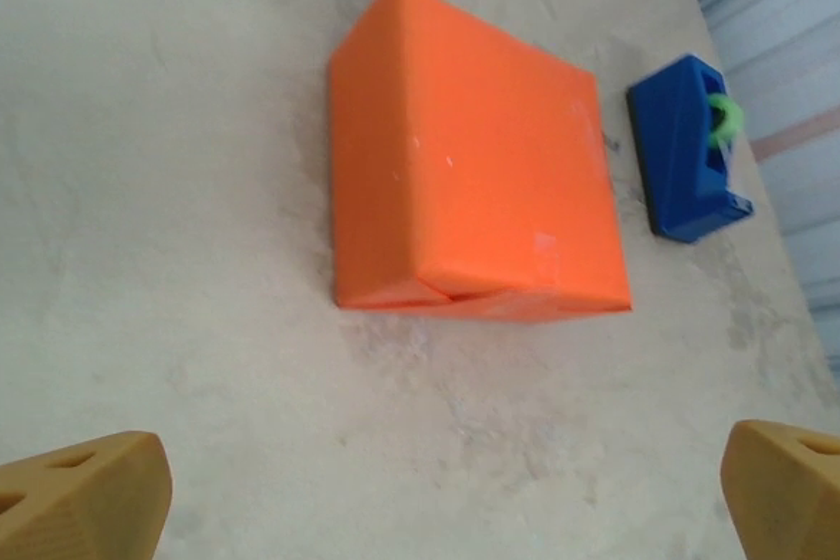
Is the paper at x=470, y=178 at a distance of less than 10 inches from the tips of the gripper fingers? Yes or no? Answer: yes
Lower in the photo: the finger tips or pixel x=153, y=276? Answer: the finger tips
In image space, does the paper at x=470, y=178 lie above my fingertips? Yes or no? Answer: yes
